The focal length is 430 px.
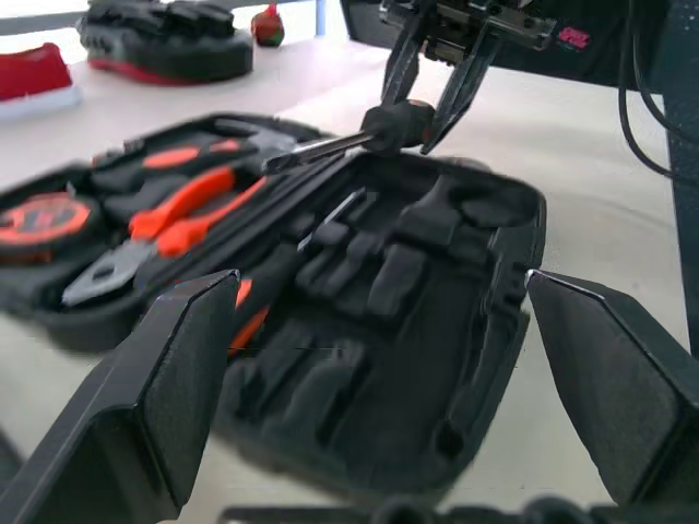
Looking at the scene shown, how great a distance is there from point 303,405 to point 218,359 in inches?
2.85

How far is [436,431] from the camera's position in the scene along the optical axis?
160 mm

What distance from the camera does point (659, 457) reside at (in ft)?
0.204

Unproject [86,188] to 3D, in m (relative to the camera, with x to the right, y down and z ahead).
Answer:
(-0.169, -0.049, 0.279)

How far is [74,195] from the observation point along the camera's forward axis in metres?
0.267

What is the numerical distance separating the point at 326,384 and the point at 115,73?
2.007 feet

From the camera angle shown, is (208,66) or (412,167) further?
(208,66)

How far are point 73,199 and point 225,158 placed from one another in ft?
0.335

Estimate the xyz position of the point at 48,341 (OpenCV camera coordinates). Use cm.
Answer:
(-14.1, 3.6, 20.3)

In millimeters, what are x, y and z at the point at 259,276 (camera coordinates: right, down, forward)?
(-43, 6, 214)

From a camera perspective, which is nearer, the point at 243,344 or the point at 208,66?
the point at 243,344

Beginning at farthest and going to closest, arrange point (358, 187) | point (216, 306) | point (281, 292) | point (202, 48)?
point (202, 48)
point (358, 187)
point (281, 292)
point (216, 306)

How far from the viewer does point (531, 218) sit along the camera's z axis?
269 millimetres

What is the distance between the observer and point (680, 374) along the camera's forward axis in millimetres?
61

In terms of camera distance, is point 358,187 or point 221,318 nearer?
point 221,318

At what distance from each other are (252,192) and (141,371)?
0.213 metres

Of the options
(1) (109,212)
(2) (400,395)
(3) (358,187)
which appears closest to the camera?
(2) (400,395)

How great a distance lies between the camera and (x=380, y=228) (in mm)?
266

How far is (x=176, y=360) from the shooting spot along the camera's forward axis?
0.068m

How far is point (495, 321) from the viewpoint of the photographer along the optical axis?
19.1cm

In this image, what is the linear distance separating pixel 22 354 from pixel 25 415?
0.119 feet

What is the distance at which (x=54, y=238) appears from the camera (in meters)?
0.223

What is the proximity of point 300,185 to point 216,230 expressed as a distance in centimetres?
7.1
